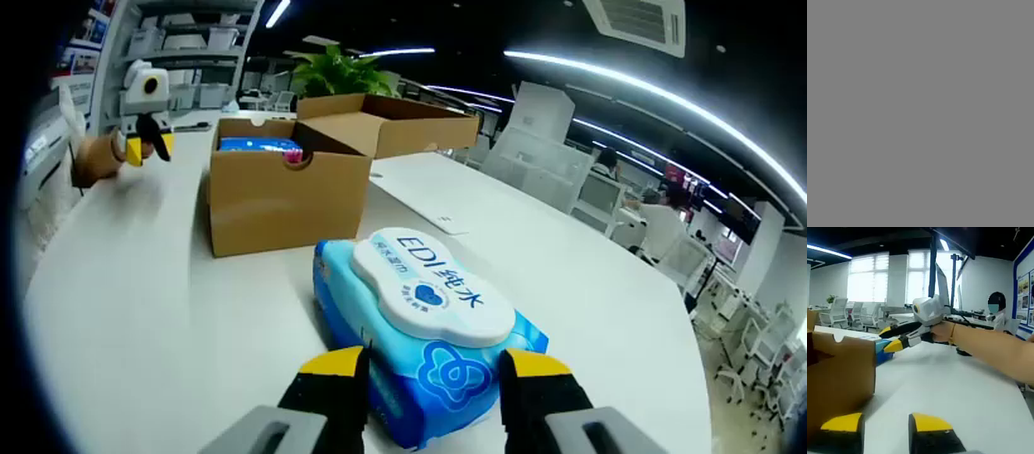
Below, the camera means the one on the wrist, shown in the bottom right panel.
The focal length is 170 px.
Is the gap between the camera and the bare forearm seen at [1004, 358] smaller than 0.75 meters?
yes
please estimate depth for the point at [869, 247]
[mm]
about 4216 millimeters
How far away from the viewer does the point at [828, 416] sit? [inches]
about 6.0 inches
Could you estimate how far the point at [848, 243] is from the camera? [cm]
about 367.5 centimeters
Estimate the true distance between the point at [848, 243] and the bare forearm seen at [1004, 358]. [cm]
about 480.9 centimeters
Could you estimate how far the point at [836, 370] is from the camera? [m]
about 0.160 meters
